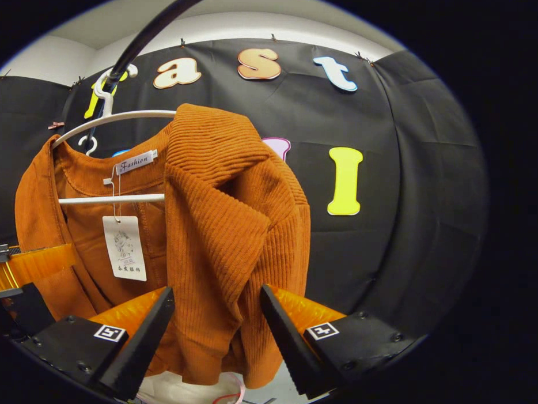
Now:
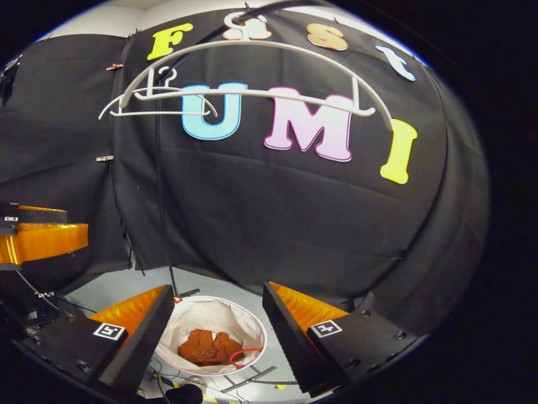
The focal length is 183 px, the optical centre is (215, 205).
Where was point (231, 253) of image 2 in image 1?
hidden
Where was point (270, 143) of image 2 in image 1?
hidden
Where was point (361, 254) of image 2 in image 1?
[330, 293]
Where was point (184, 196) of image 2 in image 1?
hidden
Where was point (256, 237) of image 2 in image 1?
hidden
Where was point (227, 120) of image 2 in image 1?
hidden
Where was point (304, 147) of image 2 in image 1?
hidden
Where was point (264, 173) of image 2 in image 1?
hidden
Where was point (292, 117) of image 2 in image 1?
hidden
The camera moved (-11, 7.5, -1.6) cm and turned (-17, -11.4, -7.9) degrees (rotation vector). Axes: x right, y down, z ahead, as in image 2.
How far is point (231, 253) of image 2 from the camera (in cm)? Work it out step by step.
Match in image 1: hidden, so can't triangulate
Depth by eye ~ 93.8 cm
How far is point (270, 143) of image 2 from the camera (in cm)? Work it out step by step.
Match in image 1: hidden, so can't triangulate
Depth by eye ~ 64.4 cm
